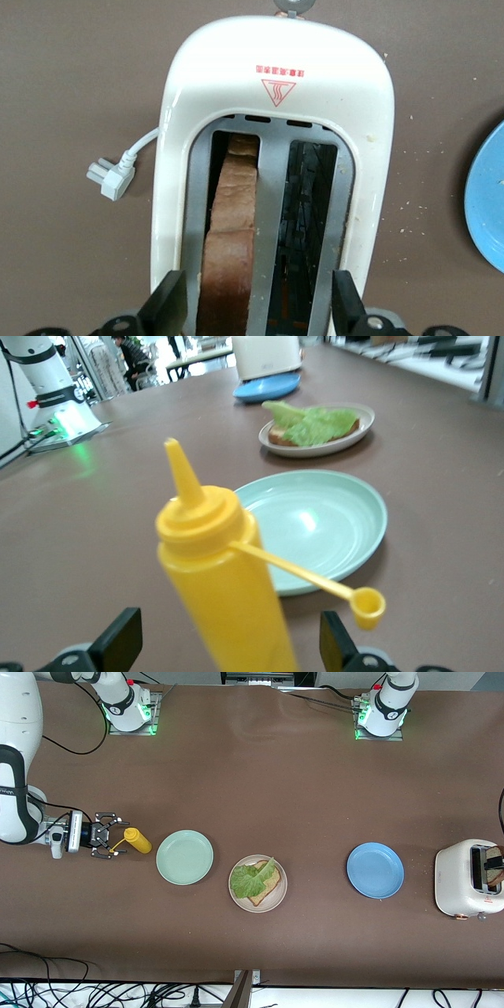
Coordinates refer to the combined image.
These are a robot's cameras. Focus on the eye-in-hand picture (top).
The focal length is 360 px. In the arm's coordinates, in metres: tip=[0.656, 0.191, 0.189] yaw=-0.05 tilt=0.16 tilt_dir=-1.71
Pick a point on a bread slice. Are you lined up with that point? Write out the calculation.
Bread slice: pixel (228, 248)
Where the gripper would land: (259, 285)
Offset right in the picture ≈ -0.009 m
Offset up in the picture ≈ 0.030 m
Picture right, in the arm's axes = (cos(yaw), sin(yaw)) = (cos(-0.05), sin(-0.05)) = (0.999, -0.050)
Picture up, in the arm's axes = (-sin(yaw), cos(yaw)) = (0.050, 0.999)
Move = offset right · picture right + offset up · picture up = -0.009 · (0.999, -0.050) + 0.030 · (0.050, 0.999) = (-0.007, 0.030) m
New position = tip + move = (0.656, 0.191) + (-0.007, 0.030) = (0.649, 0.221) m
Length of the move = √((-0.007)² + 0.030²) = 0.031 m
Lined up (within 0.02 m)? 0.031 ≥ 0.02, so no
